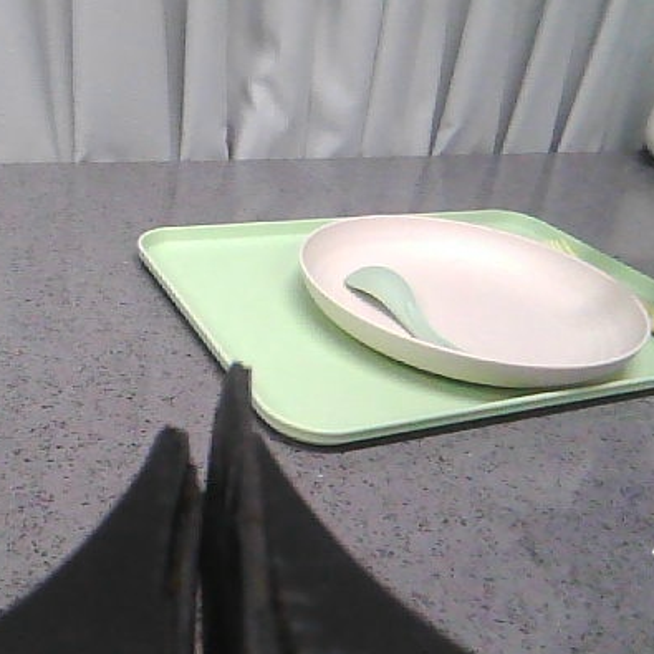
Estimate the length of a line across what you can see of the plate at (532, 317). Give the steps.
Actual span: about 21.5 cm
Opposite edges: (300, 260), (642, 346)
Span in pixels = sqrt((642 - 300)^2 + (346 - 260)^2) = 353 px
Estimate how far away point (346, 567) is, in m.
0.081
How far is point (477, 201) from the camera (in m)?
0.802
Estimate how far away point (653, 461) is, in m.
0.433
